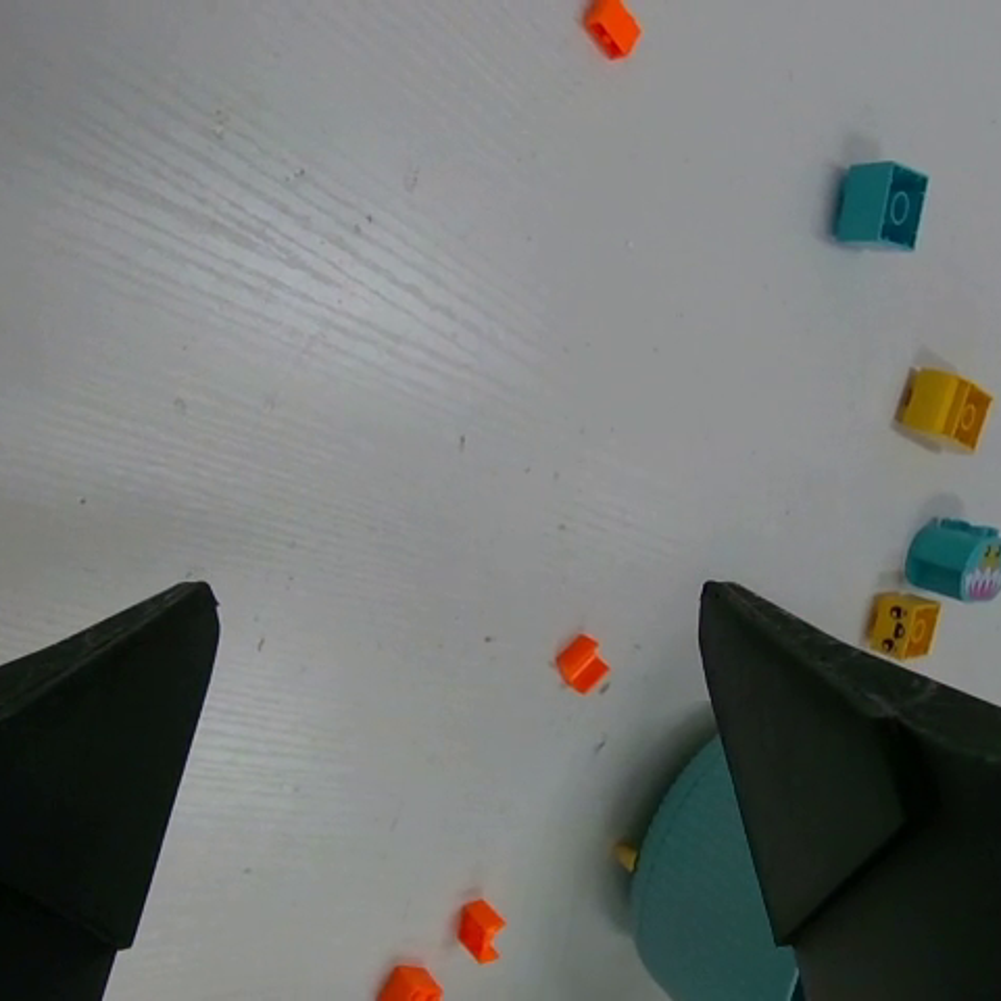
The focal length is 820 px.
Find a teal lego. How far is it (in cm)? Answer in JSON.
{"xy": [883, 197], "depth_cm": 33.1}
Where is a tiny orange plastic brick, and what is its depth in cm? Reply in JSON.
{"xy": [480, 922], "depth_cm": 31.1}
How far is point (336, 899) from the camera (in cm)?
27.8
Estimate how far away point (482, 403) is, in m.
0.264
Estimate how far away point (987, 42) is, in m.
0.388
